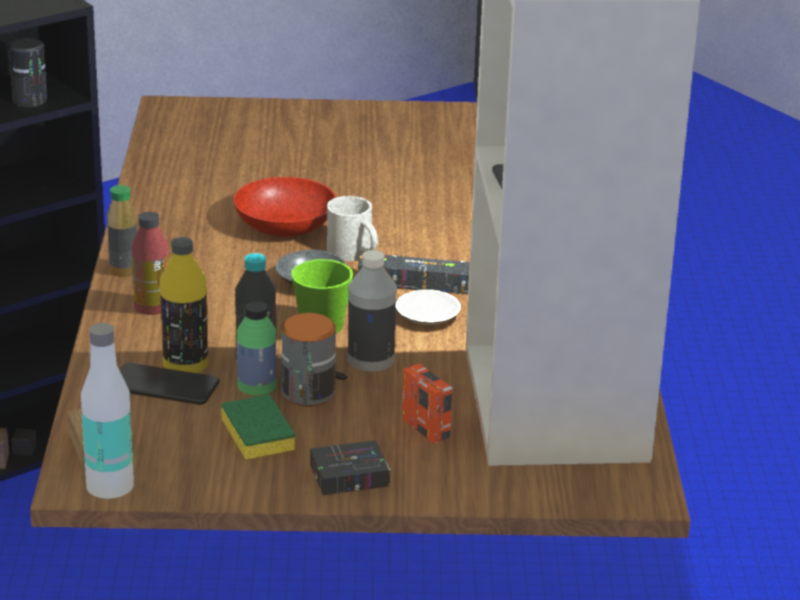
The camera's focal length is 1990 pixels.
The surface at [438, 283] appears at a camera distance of 9.9 ft.
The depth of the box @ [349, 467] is 8.4 ft.
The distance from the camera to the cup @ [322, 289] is 9.3 ft.
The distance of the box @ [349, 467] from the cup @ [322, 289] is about 1.2 ft.
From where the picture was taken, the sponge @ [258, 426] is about 8.6 ft away.
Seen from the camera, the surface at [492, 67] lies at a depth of 8.7 ft.
